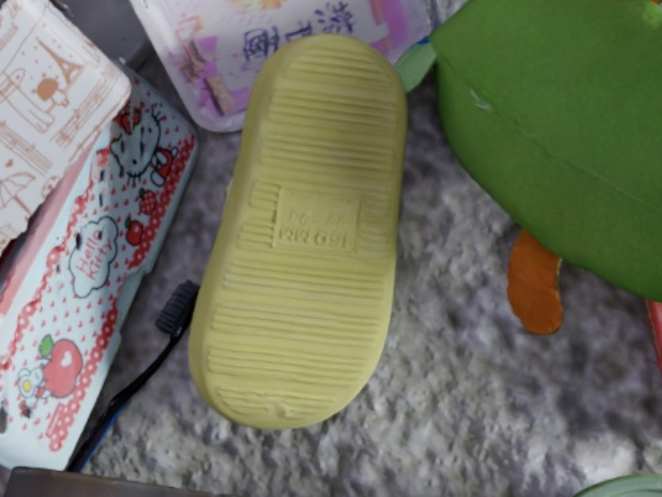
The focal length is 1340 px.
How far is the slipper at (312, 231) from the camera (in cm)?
64.8
